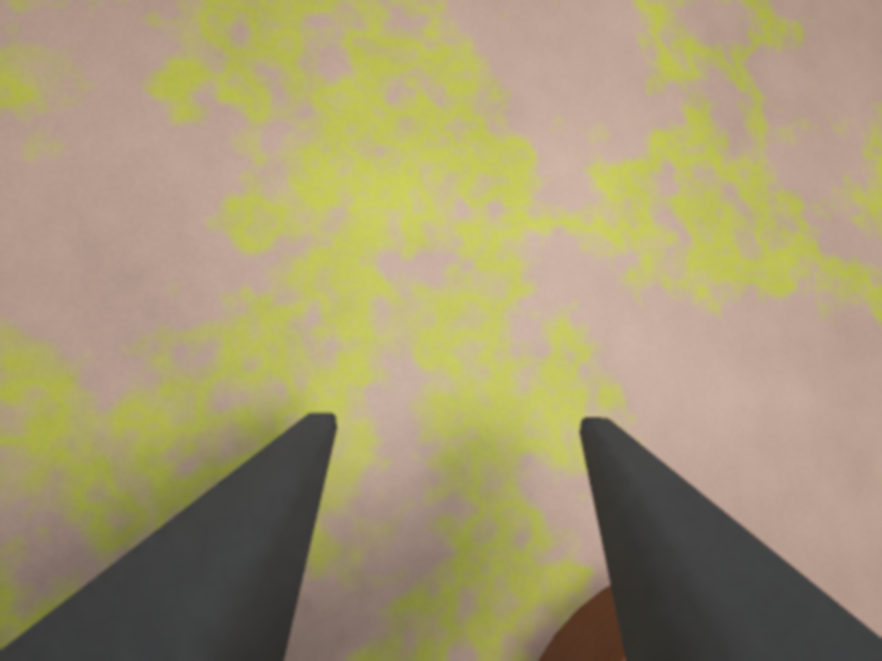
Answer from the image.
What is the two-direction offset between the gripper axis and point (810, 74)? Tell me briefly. Slide 12.0 cm right and 5.5 cm up.
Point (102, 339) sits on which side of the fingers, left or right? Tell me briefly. Looks like left.
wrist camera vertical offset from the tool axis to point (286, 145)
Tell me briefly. It's 4.4 cm up.
